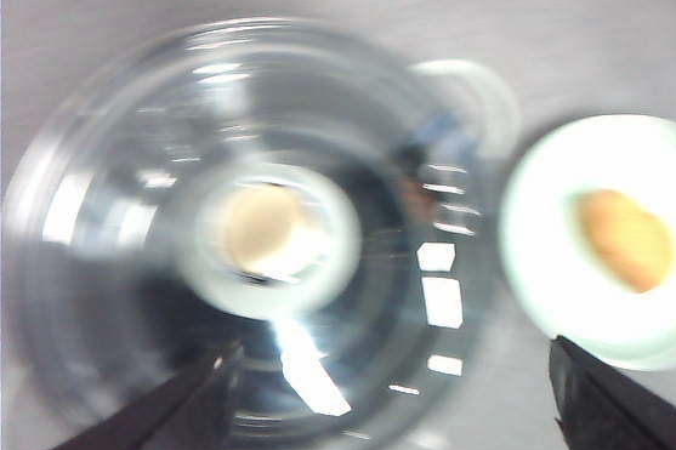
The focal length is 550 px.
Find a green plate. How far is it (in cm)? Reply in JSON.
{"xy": [546, 210], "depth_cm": 46.2}
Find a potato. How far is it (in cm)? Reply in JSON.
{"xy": [625, 240], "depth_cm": 40.9}
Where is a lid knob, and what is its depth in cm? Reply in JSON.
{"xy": [261, 235], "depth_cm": 22.5}
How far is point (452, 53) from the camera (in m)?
0.476
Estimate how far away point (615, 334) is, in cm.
44.9
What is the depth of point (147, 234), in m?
0.356
